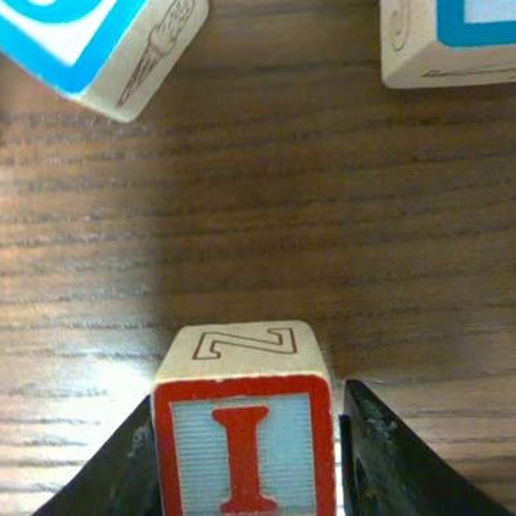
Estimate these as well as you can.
### After applying np.flipud to the image, which would appear higher, the wooden block near (242, 422) or the cube near (456, 42)?
The wooden block

### Which direction, right or left from the camera's perspective, does the wooden block near (242, 422) travel if someone pushes it directly away from the cube near (456, 42)?
Left

### With scissors working down from the picture's top, which of the wooden block near (242, 422) or the cube near (456, 42) do they reach first?
The cube

### After the cube near (456, 42) and the wooden block near (242, 422) trade places, the wooden block near (242, 422) ends up on which side of where it started in the image, left or right?
Right

